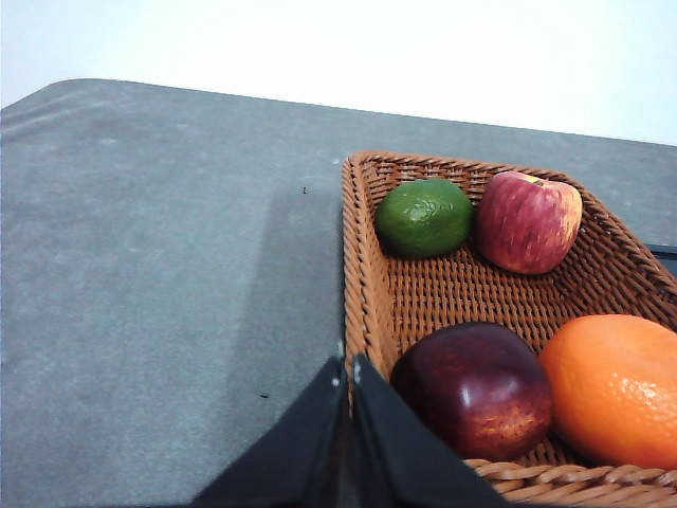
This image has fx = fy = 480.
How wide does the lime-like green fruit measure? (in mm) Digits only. 71
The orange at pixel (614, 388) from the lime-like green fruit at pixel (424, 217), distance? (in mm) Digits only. 165
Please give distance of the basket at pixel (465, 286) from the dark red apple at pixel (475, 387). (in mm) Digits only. 161
